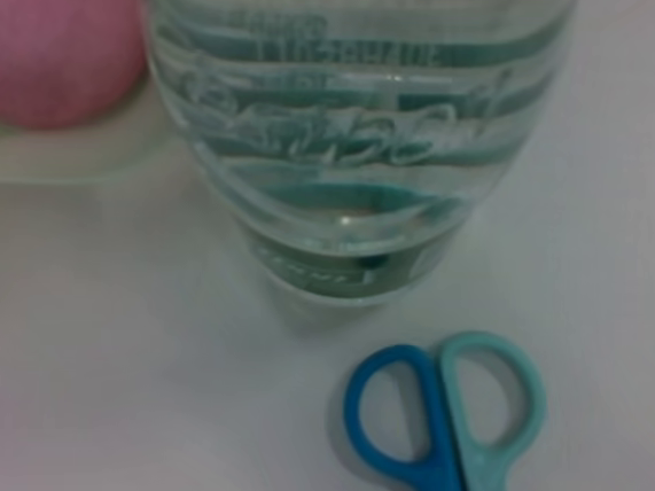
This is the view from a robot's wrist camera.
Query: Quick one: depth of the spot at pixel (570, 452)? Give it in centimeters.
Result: The spot at pixel (570, 452) lies at roughly 19.1 centimeters from the camera.
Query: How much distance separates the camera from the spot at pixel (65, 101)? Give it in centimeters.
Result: The camera sees the spot at pixel (65, 101) at a depth of 18.4 centimeters.
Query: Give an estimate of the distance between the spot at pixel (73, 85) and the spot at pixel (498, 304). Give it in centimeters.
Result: The spot at pixel (73, 85) and the spot at pixel (498, 304) are 12.9 centimeters apart.
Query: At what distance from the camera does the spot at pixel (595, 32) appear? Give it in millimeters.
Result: The camera is separated from the spot at pixel (595, 32) by 217 millimeters.
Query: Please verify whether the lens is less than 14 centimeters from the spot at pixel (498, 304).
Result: No
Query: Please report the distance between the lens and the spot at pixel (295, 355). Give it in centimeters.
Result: The spot at pixel (295, 355) has a depth from the camera of 19.9 centimeters.
